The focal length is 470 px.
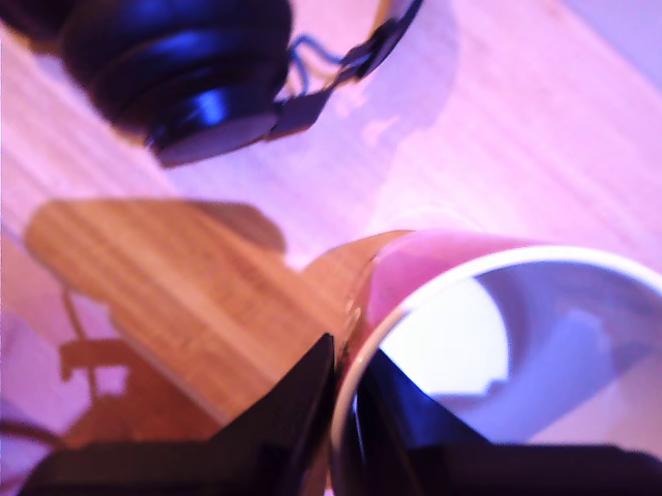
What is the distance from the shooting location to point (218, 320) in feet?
0.59

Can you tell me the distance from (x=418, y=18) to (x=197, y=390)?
0.20 meters

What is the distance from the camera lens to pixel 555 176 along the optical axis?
237mm

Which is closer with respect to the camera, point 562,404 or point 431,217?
point 562,404

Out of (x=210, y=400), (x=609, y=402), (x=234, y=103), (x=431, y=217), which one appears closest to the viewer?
(x=609, y=402)

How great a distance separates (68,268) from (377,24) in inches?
6.82

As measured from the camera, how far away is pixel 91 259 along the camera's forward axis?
0.570 ft

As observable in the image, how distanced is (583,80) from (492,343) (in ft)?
0.56

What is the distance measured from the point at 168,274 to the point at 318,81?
4.22 inches

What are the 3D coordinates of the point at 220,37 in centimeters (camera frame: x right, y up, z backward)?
(-3.4, 6.1, -13.7)

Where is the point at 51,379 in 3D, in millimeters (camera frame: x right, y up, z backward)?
(-99, -46, -163)

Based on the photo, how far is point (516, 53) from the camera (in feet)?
0.81

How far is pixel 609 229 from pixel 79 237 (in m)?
0.24

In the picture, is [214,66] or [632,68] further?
[632,68]

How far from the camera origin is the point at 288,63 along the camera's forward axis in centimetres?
16.3

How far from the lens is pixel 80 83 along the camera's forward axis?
0.14m

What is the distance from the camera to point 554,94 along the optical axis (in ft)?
0.81

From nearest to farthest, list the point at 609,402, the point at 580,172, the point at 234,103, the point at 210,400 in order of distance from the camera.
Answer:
the point at 609,402 → the point at 234,103 → the point at 210,400 → the point at 580,172

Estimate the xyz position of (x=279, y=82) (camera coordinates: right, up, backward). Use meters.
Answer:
(-0.020, 0.057, -0.162)

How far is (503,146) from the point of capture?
0.762 feet

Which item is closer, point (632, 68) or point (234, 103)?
point (234, 103)

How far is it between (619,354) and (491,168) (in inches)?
4.88

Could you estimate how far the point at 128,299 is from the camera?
0.17 metres
